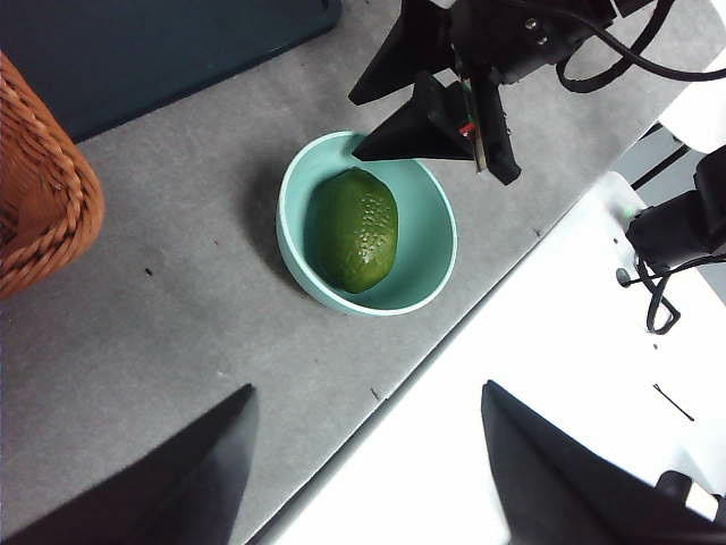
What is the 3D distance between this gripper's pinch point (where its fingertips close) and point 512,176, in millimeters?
204

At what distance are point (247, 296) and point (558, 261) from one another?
280 millimetres

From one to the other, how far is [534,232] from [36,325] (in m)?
0.38

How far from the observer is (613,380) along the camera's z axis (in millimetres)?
442

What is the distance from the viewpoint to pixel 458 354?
38.1cm

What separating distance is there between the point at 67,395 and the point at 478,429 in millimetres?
258

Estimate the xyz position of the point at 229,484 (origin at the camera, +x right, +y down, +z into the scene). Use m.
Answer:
(-0.028, 0.042, 0.102)

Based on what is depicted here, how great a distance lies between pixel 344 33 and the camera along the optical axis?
0.42 meters

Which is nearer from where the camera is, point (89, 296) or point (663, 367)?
point (89, 296)

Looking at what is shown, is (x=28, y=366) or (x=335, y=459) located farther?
(x=335, y=459)

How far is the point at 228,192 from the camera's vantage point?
1.104 ft

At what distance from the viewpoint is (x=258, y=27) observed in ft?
1.26

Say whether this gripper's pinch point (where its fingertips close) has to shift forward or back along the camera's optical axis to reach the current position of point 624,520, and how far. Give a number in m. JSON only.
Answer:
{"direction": "back", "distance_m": 0.054}

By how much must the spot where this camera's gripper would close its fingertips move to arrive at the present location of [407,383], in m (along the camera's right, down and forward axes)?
(0.024, 0.046, 0.233)

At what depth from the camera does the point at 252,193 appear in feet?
1.13

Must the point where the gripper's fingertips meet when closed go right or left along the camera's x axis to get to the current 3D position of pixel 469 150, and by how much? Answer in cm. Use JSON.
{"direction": "right", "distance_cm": 5.6}

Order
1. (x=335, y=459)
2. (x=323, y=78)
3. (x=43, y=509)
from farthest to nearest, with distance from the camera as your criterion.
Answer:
(x=323, y=78) → (x=335, y=459) → (x=43, y=509)

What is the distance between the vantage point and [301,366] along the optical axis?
324mm

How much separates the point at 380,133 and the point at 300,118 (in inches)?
3.50

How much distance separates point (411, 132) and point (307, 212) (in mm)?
89

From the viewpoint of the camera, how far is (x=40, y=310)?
0.880ft

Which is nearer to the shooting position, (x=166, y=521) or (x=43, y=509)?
(x=166, y=521)

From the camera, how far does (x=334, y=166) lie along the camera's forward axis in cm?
34.2

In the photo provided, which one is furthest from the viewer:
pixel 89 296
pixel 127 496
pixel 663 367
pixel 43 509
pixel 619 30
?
pixel 619 30

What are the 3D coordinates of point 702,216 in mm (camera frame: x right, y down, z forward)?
(282, -48, 441)

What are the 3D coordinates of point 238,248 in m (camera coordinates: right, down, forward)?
(-0.085, -0.016, 0.328)

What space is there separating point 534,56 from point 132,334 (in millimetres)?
266
